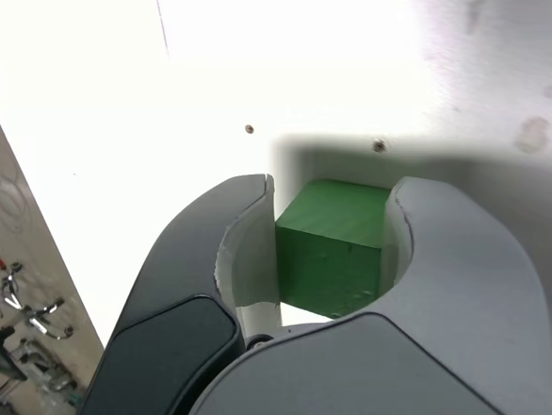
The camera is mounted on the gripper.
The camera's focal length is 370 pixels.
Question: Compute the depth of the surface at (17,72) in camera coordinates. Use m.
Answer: That's 0.215 m.

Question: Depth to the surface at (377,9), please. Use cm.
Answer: Looks like 12.1 cm.

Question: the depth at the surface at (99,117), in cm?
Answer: It's roughly 20.5 cm from the lens.

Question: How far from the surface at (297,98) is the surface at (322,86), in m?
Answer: 0.012 m

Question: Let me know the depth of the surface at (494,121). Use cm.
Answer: That's 12.3 cm.

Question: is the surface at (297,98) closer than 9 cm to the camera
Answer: no

